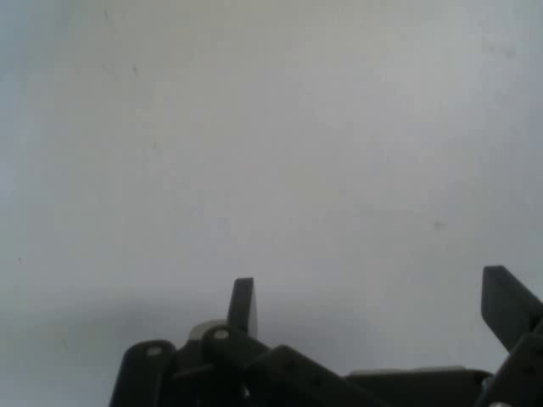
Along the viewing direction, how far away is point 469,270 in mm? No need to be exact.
323

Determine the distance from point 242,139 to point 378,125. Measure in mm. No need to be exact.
86

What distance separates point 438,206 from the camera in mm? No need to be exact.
322

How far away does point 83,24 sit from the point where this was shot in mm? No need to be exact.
330

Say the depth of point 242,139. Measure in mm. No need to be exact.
327

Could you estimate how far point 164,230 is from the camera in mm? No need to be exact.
336

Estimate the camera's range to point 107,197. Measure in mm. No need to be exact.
337

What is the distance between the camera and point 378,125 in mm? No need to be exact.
321

